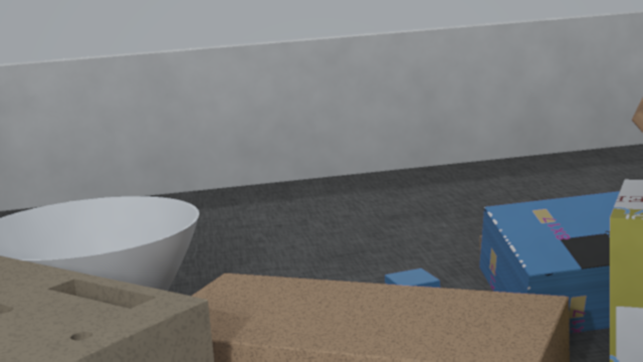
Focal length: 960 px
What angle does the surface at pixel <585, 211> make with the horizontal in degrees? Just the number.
17
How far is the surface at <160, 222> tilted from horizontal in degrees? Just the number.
64
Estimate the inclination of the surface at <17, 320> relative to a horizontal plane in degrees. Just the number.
0
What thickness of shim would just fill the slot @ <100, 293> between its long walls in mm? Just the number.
17
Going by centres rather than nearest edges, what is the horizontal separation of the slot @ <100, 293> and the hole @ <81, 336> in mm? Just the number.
57
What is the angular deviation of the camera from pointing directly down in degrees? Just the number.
77
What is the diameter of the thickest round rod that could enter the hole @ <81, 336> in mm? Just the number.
10
